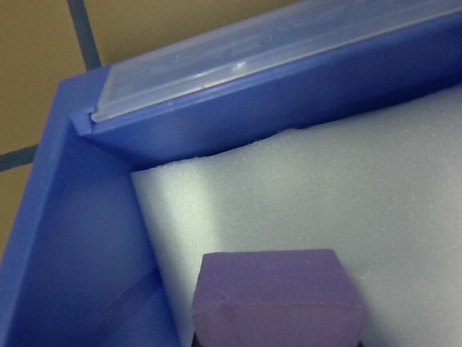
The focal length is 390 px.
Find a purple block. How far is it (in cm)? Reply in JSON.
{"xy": [276, 318], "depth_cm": 12.7}
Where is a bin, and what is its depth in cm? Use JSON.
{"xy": [71, 281], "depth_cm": 14.8}
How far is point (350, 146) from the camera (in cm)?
19.1
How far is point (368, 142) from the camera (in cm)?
19.0
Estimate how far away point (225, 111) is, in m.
0.171
